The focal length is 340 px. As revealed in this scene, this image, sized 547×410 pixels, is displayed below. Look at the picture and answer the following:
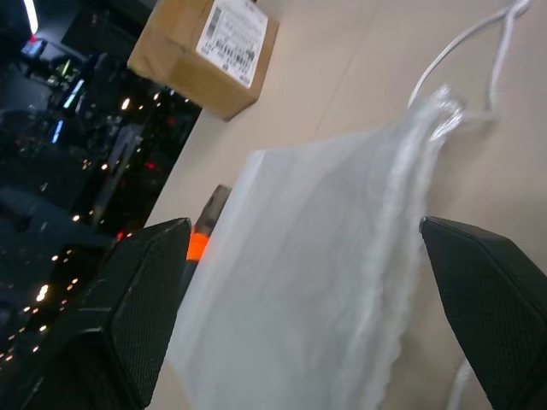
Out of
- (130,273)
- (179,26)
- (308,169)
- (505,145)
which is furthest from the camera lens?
(179,26)

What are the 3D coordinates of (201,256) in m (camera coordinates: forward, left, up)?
(0.328, 0.070, -0.049)

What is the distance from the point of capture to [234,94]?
15.47 inches

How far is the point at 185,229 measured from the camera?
0.098 m

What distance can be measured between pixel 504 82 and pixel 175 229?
0.148m

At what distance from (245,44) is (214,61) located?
0.048 m

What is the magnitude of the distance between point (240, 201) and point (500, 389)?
0.256 m

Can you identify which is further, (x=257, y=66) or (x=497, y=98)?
(x=257, y=66)

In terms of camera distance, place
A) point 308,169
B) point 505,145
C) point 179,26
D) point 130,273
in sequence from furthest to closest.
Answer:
point 179,26
point 308,169
point 505,145
point 130,273

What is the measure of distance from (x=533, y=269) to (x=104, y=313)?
80 millimetres

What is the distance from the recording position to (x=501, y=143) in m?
0.133

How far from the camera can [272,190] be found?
0.269m

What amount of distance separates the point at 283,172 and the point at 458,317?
0.648 feet

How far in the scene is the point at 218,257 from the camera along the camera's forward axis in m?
0.299

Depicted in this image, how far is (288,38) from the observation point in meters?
0.389

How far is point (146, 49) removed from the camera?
14.43 inches

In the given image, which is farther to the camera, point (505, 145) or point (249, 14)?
point (249, 14)

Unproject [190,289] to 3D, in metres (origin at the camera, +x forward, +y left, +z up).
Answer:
(0.320, 0.079, -0.080)

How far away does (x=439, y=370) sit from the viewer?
0.110 metres

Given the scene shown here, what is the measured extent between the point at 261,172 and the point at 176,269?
0.707ft

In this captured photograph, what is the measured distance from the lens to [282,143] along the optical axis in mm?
291

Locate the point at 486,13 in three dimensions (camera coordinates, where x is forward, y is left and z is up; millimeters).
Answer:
(165, -106, 96)

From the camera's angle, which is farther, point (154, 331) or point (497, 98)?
point (497, 98)
